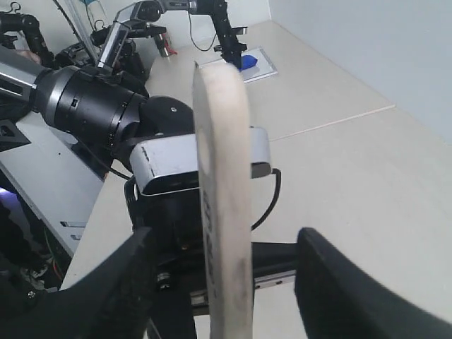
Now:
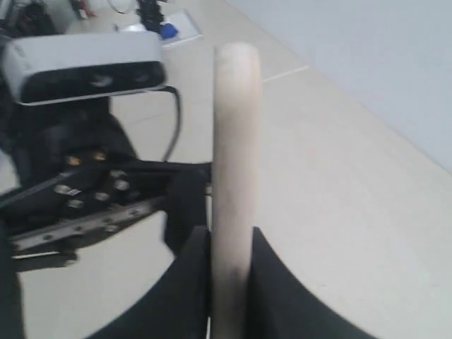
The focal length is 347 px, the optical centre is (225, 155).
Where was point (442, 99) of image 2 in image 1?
out of view
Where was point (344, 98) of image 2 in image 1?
[433, 141]
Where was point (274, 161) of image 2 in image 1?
[356, 204]
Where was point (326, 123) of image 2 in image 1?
[414, 168]
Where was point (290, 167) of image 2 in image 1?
[374, 212]
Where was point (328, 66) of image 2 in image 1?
[415, 107]
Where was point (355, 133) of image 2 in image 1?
[448, 181]
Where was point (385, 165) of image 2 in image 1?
out of view
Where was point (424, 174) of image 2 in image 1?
out of view
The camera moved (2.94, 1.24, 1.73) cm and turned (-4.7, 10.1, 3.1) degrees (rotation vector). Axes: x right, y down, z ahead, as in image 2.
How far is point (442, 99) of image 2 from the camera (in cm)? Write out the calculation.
Match in image 1: out of view, so can't triangulate
Estimated depth ≈ 45.1 cm
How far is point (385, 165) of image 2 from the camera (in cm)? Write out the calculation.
Match in image 1: out of view, so can't triangulate
Estimated depth ≈ 51.2 cm
